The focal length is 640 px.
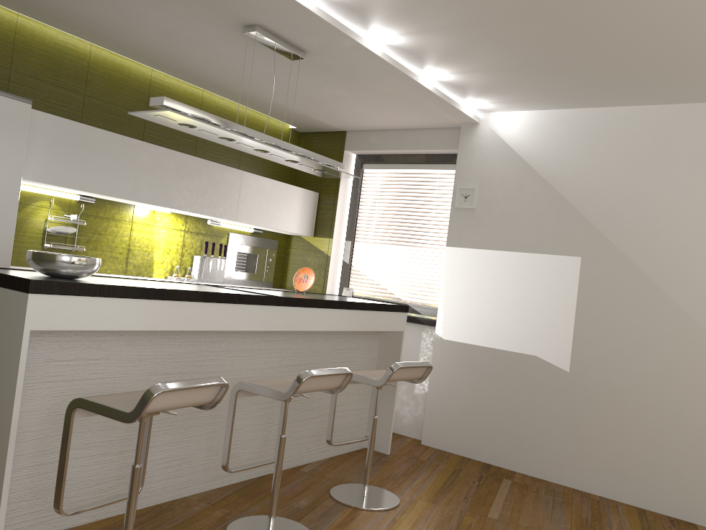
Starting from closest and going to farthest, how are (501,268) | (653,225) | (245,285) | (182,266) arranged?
(653,225), (501,268), (182,266), (245,285)

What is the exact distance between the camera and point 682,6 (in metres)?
3.01

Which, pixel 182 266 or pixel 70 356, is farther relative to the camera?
pixel 182 266

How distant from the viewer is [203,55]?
4362mm

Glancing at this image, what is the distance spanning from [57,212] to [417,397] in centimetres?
317

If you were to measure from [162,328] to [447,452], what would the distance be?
295cm

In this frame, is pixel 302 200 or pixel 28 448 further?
pixel 302 200

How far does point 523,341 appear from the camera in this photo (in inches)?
191

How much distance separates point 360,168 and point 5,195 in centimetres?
331

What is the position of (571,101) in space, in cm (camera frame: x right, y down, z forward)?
(158, -118, 462)

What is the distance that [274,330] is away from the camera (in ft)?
12.9

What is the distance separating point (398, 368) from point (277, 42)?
2046 mm

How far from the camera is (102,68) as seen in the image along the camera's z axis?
4.57 metres

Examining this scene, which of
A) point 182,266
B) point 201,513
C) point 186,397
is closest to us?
point 186,397

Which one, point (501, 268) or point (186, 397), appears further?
point (501, 268)

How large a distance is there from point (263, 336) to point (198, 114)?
1344mm

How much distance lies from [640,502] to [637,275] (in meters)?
1.54

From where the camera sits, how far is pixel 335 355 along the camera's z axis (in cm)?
448

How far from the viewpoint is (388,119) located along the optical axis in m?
5.45

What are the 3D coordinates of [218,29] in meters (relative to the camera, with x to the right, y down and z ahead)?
(-0.81, -1.41, 3.82)

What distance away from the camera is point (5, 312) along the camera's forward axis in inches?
99.0

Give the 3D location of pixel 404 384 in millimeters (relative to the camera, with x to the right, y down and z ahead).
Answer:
(442, 1037, 5523)

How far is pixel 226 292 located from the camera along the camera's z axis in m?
3.47
